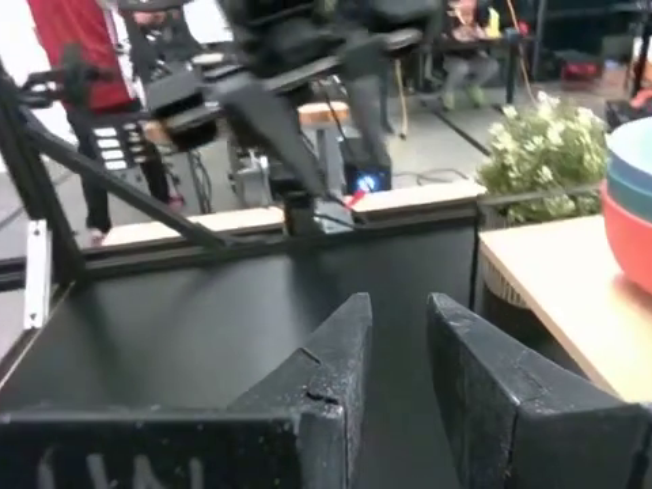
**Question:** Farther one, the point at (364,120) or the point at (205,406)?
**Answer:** the point at (205,406)

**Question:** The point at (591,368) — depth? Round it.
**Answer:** 26cm

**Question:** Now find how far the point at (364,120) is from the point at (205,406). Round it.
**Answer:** 37cm

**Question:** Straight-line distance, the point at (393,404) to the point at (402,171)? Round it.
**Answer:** 324cm

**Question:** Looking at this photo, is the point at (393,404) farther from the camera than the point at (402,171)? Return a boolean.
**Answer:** false

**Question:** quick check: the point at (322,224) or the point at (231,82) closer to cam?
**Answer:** the point at (231,82)

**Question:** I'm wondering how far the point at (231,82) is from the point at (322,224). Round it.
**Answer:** 54cm

